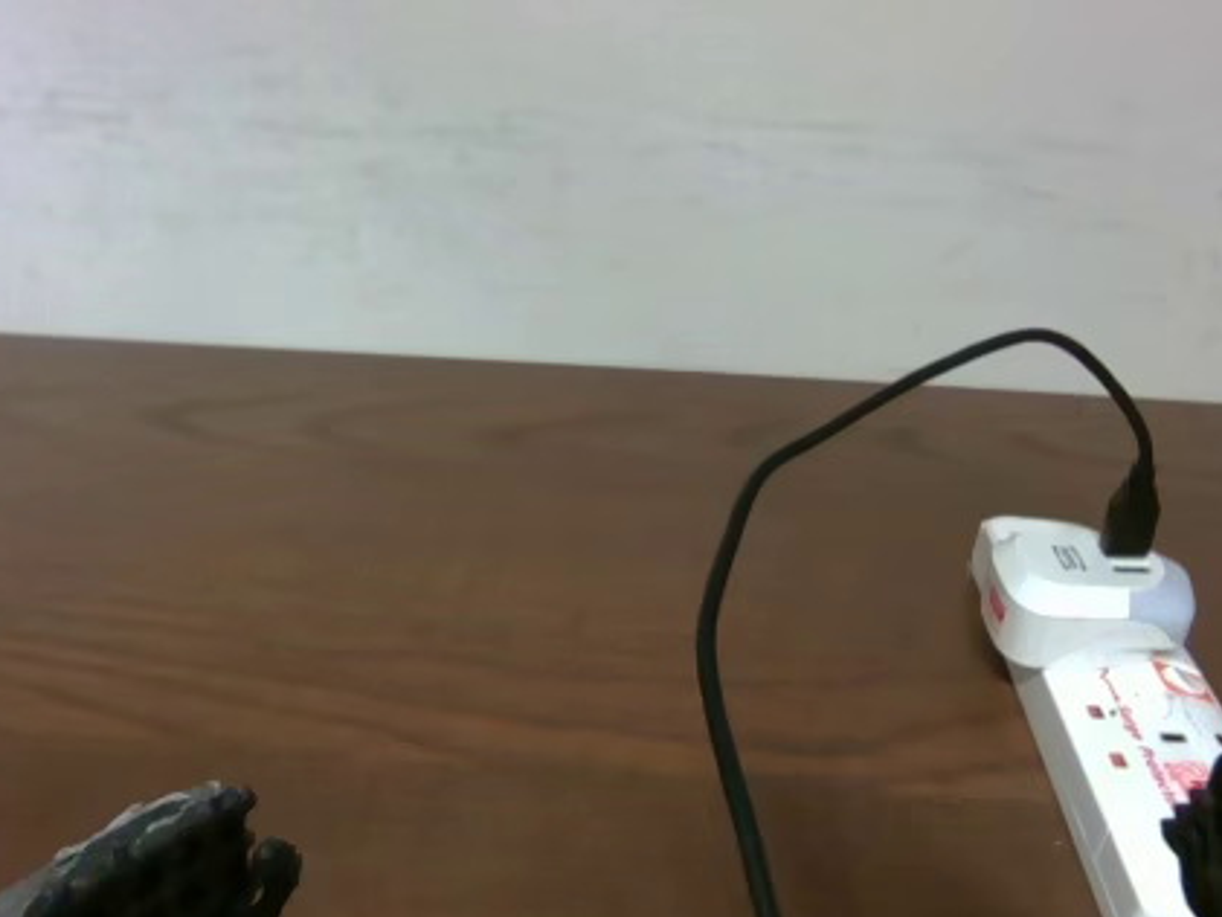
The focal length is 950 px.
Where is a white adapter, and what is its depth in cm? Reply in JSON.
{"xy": [1087, 613], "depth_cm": 34.9}
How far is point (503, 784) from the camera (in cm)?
31.3
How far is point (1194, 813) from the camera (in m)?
0.09
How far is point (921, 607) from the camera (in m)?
0.41
